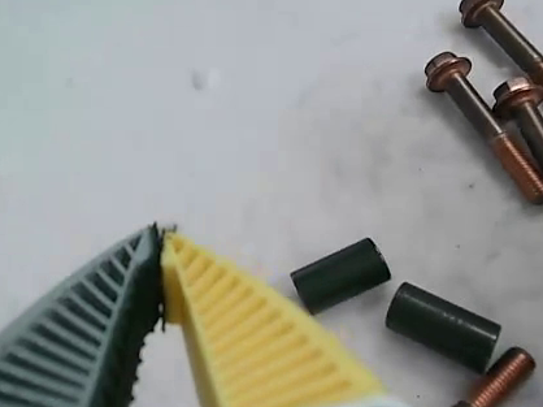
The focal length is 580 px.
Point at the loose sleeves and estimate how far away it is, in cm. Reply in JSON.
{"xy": [338, 273], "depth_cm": 22.0}
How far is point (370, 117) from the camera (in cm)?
27.1
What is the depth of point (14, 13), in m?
0.43
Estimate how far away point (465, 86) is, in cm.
25.5
